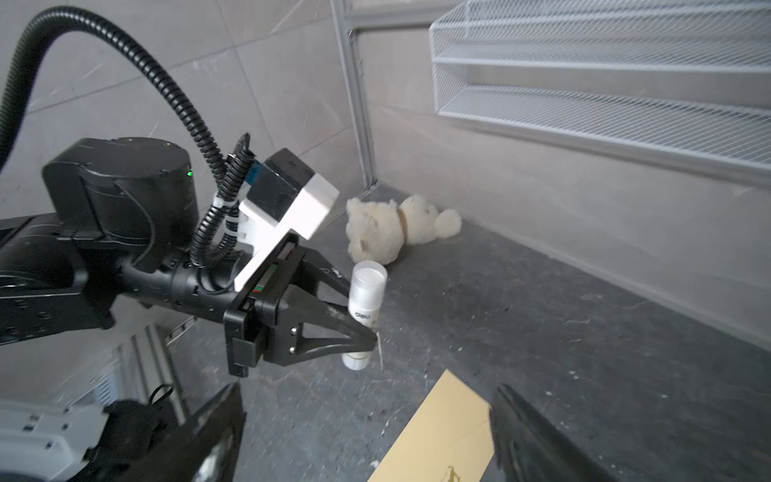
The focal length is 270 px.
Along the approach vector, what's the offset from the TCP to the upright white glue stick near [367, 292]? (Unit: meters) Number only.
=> 0.096
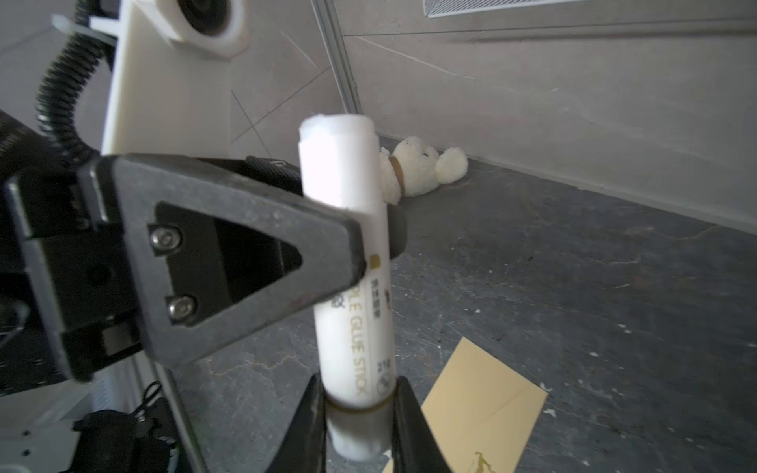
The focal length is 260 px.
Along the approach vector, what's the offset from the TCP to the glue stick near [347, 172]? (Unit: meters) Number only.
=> 0.007
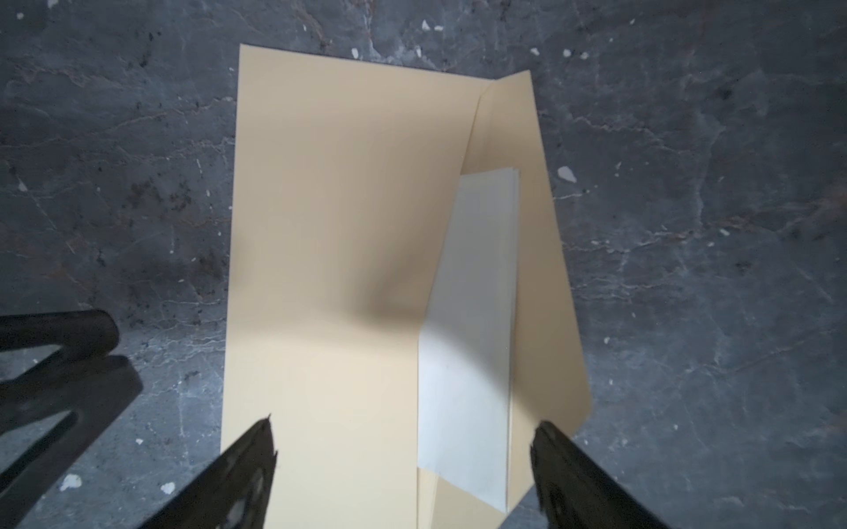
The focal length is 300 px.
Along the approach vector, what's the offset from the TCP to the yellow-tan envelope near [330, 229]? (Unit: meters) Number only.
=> 0.067
